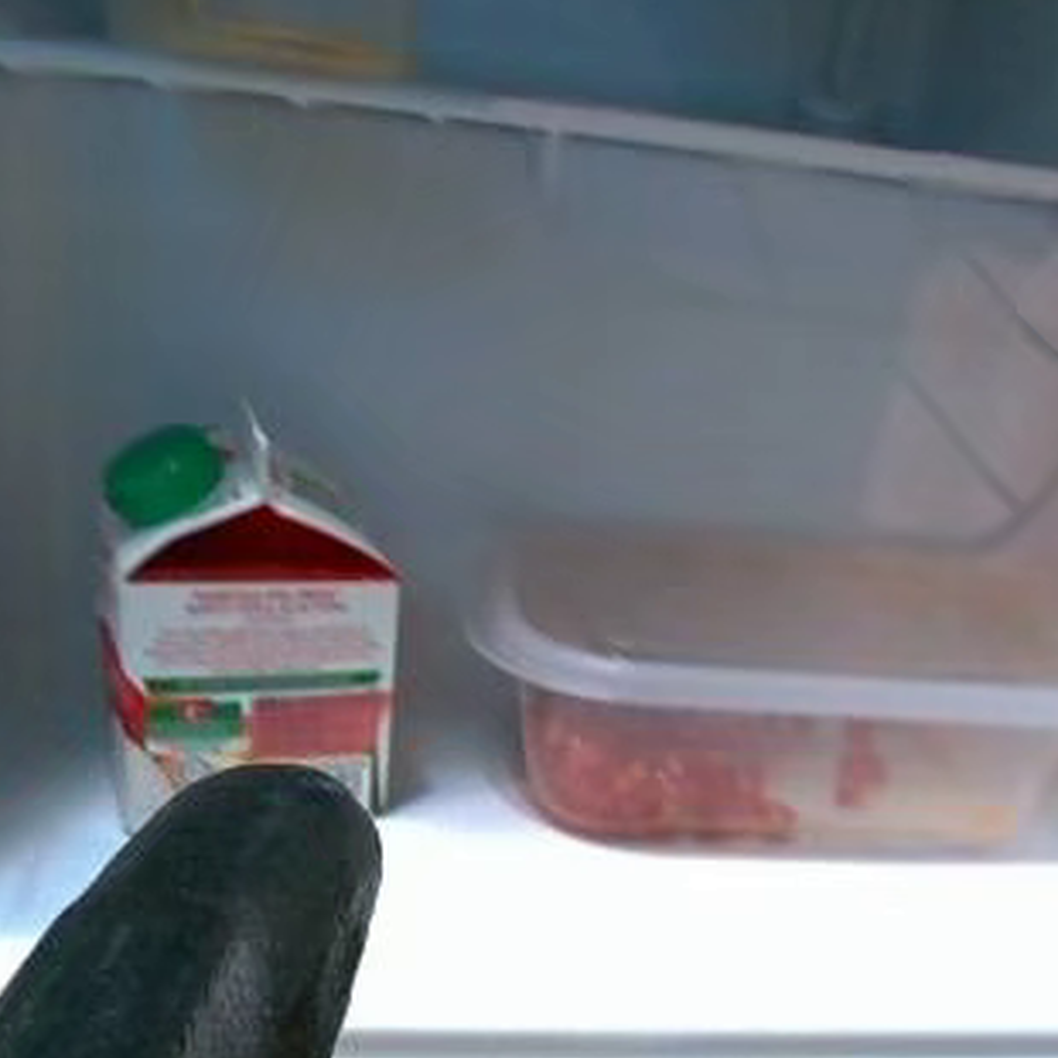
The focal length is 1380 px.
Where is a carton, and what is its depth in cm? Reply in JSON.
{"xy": [244, 633], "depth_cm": 33.6}
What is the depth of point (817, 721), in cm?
38.1
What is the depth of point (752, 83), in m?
0.55
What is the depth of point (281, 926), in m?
0.08
